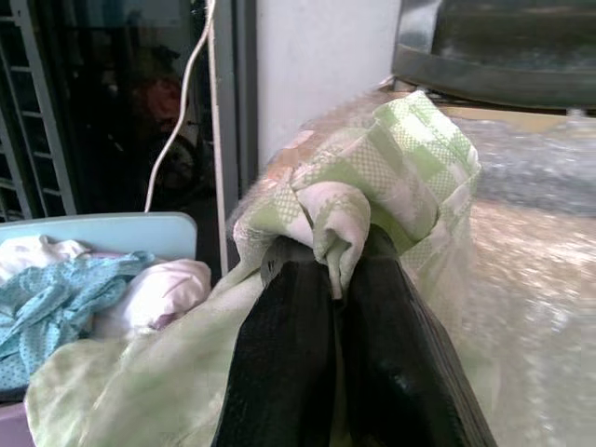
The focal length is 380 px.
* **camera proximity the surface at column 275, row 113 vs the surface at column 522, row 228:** the surface at column 522, row 228
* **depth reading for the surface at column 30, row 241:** 0.623 meters
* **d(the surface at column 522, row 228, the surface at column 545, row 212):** 0.020 meters
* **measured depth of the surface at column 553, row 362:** 0.259 meters
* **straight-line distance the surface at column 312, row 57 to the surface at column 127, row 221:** 0.525 meters
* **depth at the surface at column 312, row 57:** 0.852 meters
